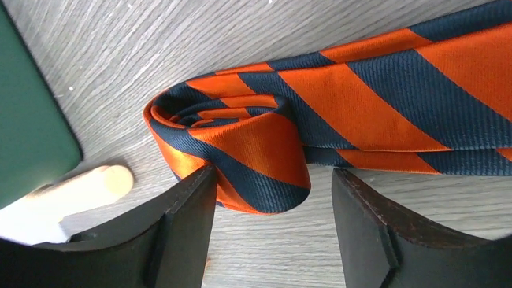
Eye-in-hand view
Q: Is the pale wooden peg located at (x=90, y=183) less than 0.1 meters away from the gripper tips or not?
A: no
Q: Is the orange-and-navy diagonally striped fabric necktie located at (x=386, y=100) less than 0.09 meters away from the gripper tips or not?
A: yes
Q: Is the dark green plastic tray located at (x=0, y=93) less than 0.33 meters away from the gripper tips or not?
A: yes
